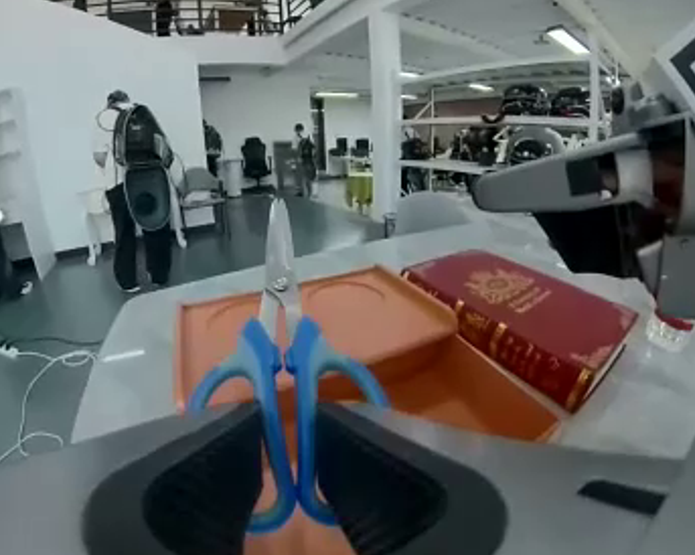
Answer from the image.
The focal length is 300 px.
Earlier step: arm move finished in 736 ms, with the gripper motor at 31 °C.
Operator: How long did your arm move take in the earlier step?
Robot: The arm move took 736 ms.
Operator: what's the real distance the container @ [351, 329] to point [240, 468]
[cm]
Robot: The Euclidean distance from the container @ [351, 329] to point [240, 468] measures 19.6 centimetres.
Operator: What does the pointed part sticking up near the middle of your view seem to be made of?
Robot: It seems to be made of metal.
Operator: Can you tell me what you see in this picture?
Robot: I see my gripper holding blue-handled scissors over a table with an orange box and a thick red book, in a large room with people and shelves in the background.
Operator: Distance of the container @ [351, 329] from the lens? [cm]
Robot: From the lens, the container @ [351, 329] is about 28.0 centimetres away.
